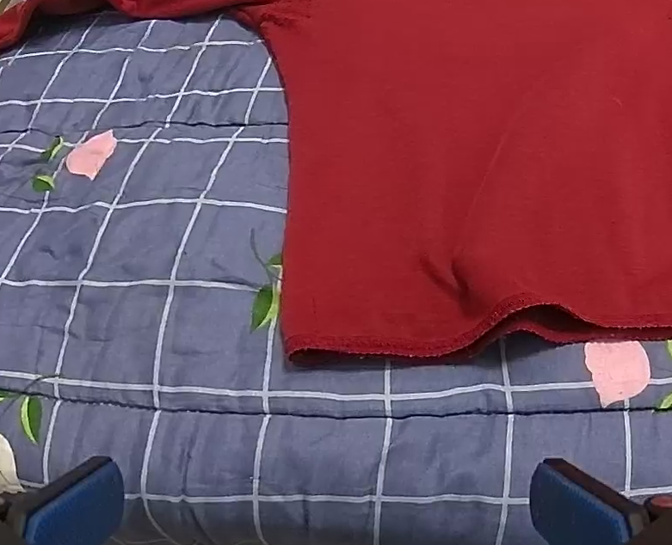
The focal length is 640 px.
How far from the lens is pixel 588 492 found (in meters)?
0.111

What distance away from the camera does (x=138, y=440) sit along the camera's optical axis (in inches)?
13.78

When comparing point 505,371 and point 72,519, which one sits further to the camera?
point 505,371

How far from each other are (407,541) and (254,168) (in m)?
0.276

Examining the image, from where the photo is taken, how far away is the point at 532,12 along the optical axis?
54.0 cm

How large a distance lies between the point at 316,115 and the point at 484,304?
0.208m

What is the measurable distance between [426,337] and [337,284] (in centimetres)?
6.4

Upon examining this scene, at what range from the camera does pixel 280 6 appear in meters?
0.549

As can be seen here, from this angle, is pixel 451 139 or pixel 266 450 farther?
pixel 451 139

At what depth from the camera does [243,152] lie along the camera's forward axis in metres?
0.469

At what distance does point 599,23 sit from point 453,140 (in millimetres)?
223

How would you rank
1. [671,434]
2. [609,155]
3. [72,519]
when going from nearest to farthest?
1. [72,519]
2. [671,434]
3. [609,155]

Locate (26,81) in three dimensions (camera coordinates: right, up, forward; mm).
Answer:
(-289, 183, 532)

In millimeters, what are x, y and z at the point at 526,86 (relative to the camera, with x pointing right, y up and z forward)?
(150, 148, 476)

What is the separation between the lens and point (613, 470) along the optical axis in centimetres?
31.3

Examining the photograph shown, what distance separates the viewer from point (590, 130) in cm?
44.1

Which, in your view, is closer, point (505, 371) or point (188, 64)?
point (505, 371)

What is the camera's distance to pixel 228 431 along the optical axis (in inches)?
13.71

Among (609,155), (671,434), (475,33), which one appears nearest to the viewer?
(671,434)

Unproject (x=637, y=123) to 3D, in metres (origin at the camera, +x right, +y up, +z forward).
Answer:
(0.232, 0.118, 0.447)

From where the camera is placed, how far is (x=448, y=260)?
0.384 metres

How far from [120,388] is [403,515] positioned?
181 mm

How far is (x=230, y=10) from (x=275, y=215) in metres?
0.258
